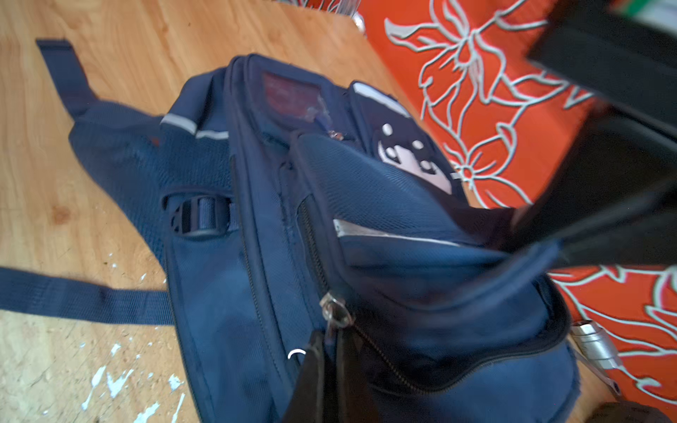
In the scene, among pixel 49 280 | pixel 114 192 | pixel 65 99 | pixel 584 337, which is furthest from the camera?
pixel 584 337

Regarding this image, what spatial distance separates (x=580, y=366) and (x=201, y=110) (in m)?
0.684

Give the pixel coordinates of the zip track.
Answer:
[476,369]

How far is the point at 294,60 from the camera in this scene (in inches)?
17.06

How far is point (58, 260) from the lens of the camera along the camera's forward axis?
18.6 cm

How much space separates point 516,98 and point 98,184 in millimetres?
623

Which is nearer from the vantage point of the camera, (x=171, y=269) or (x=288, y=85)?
(x=171, y=269)

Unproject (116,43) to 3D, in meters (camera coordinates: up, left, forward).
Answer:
(0.185, 0.264, 0.292)

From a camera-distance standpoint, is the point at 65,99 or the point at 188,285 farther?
the point at 65,99

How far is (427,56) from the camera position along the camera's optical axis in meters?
0.534

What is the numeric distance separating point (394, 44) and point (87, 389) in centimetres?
72.1

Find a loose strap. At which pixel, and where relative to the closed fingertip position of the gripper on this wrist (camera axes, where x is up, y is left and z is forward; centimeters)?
(73, 300), offset (-1.9, 19.4, 8.5)

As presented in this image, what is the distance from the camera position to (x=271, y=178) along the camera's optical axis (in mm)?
162

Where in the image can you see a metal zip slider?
[335, 311]

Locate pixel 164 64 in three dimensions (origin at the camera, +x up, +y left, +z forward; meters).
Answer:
(0.170, 0.216, 0.309)

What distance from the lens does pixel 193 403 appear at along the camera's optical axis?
0.184m

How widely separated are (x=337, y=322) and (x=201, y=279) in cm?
14.9

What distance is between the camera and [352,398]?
6.1cm

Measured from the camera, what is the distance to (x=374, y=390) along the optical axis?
0.086 m

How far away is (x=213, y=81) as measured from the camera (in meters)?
0.247
